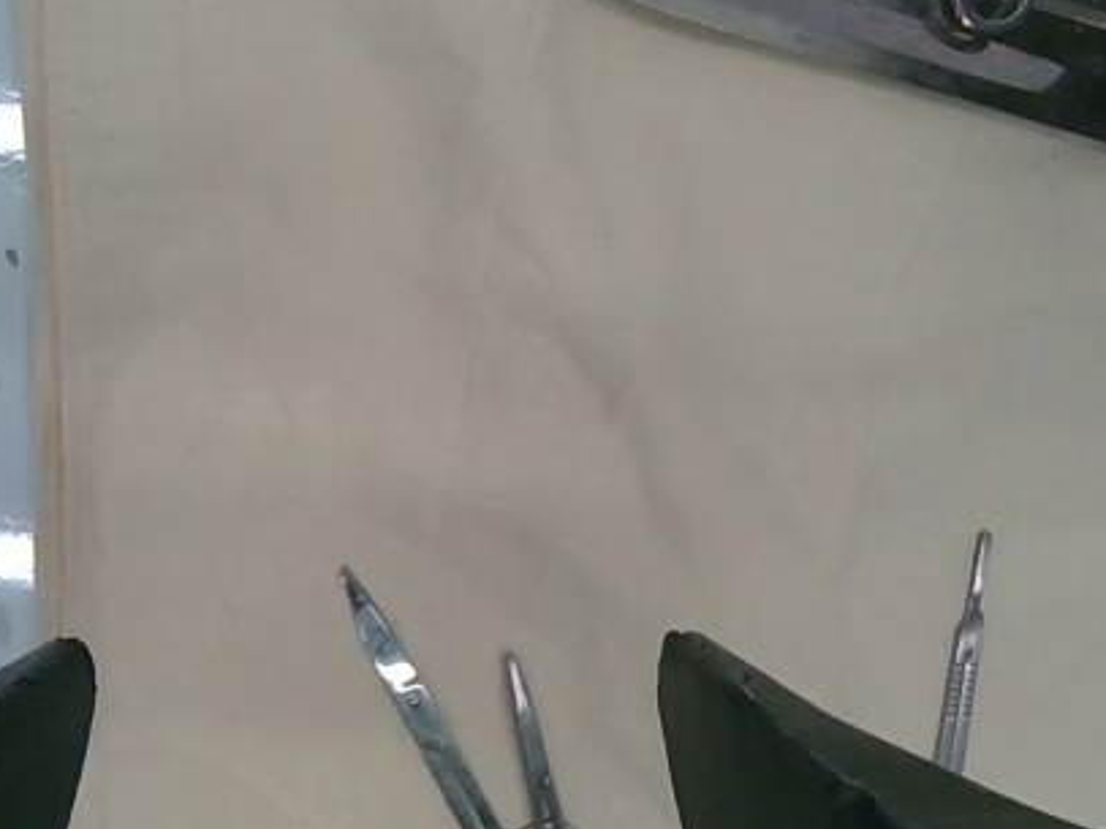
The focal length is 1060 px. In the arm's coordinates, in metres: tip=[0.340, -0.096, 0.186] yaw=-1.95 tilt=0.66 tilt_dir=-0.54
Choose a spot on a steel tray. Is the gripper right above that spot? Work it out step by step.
Steel tray: at (773, 12)
Where the gripper would land: (327, 450)
Offset right in the image ≈ 0.131 m
Offset up in the image ≈ 0.128 m
Image right, in the arm's axes = (cos(yaw), sin(yaw)) = (cos(-1.95), sin(-1.95)) = (-0.370, -0.929)
Image up, in the arm's axes = (-sin(yaw), cos(yaw)) = (0.929, -0.370)
Move = offset right × image right + offset up × image up = 0.131 × (-0.370, -0.929) + 0.128 × (0.929, -0.370) = (0.070, -0.169) m
New position = tip + move = (0.340, -0.096) + (0.070, -0.169) = (0.410, -0.265) m
Length of the move = √(0.070² + (-0.169)²) = 0.183 m
Lined up (within 0.02 m)? 0.183 ≥ 0.02, so no
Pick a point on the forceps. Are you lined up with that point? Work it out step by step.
Forceps: at (544, 814)
Where the gripper would land: (327, 450)
Offset right in the image ≈ 0.071 m
Offset up in the image ≈ -0.124 m
Image right, in the arm's axes = (cos(yaw), sin(yaw)) = (cos(-1.95), sin(-1.95)) = (-0.370, -0.929)
Image up, in the arm's axes = (-sin(yaw), cos(yaw)) = (0.929, -0.370)
Move = offset right × image right + offset up × image up = 0.071 × (-0.370, -0.929) + (-0.124) × (0.929, -0.370) = (-0.141, -0.020) m
New position = tip + move = (0.340, -0.096) + (-0.141, -0.020) = (0.199, -0.116) m
Length of the move = √((-0.141)² + (-0.020)²) = 0.142 m
Lined up (within 0.02 m)? 0.142 ≥ 0.02, so no
